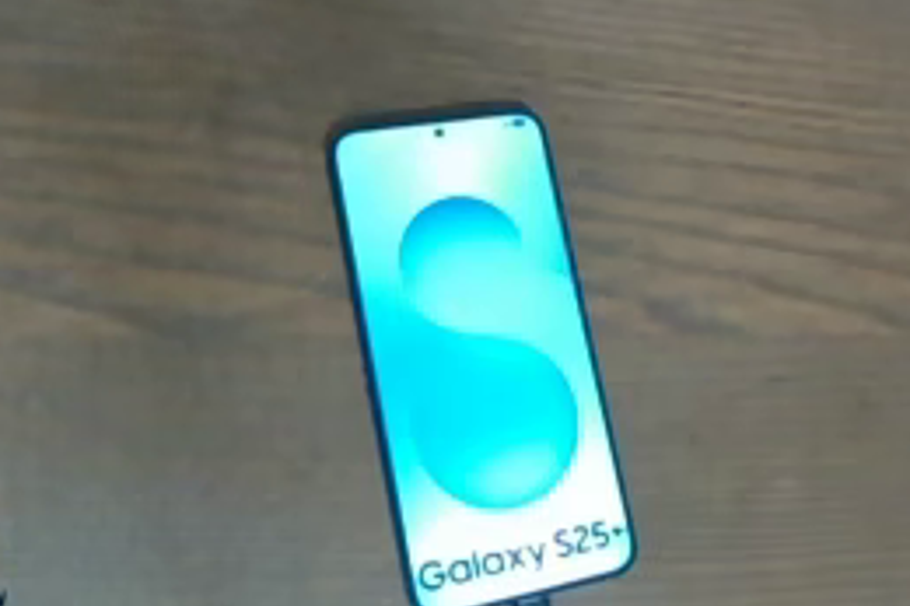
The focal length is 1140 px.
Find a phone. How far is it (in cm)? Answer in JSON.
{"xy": [509, 506], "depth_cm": 35.7}
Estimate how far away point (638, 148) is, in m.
0.413
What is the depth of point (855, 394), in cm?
41.3
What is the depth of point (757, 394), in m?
0.402
